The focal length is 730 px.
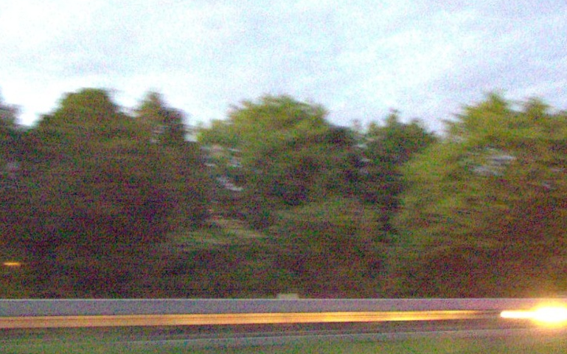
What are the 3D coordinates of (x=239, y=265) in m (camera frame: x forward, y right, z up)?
(26.38, -1.60, -3.08)

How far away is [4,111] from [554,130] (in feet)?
89.1

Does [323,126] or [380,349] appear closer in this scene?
[380,349]

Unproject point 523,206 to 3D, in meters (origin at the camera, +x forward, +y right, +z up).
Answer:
(32.21, 10.09, -1.28)

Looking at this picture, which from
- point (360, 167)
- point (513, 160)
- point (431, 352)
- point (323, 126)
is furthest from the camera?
point (360, 167)

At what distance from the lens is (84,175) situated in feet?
78.2

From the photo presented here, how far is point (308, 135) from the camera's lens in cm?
4202

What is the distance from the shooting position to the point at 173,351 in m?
7.65

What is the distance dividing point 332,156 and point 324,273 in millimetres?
16858

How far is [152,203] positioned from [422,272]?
548 inches

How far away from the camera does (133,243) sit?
2264cm

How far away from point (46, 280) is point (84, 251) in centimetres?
143

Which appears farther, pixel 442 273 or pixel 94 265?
pixel 442 273

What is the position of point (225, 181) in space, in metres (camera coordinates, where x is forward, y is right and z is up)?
(45.21, -3.64, -0.24)

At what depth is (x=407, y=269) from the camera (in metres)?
31.8

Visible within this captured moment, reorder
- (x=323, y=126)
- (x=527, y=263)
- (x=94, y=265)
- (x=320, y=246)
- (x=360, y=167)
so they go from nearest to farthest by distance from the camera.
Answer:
1. (x=94, y=265)
2. (x=320, y=246)
3. (x=527, y=263)
4. (x=323, y=126)
5. (x=360, y=167)

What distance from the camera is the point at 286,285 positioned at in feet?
89.0

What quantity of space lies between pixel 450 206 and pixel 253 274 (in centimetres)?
970

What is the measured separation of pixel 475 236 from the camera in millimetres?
31925

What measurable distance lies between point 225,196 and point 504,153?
51.4 feet

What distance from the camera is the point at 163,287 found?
75.6 feet

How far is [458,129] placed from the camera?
109ft

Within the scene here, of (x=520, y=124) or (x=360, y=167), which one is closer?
(x=520, y=124)
